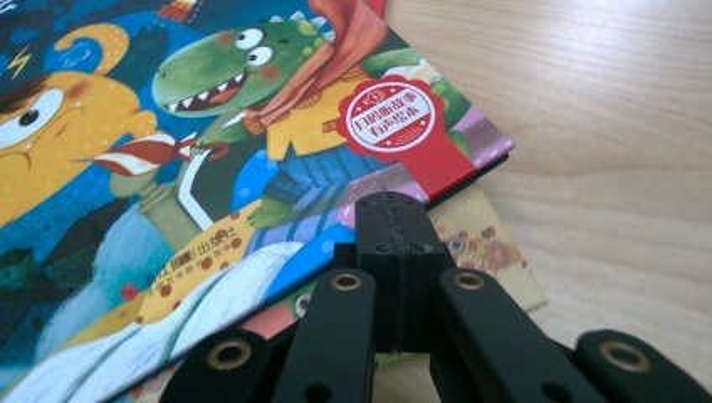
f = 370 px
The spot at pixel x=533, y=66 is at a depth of 16.6 centimetres.
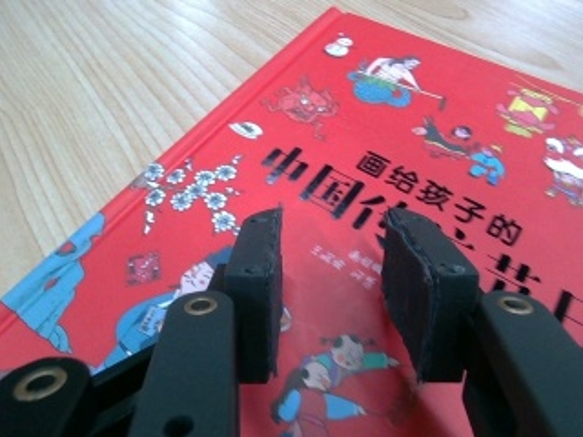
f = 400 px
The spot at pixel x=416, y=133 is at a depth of 13.9 centimetres.
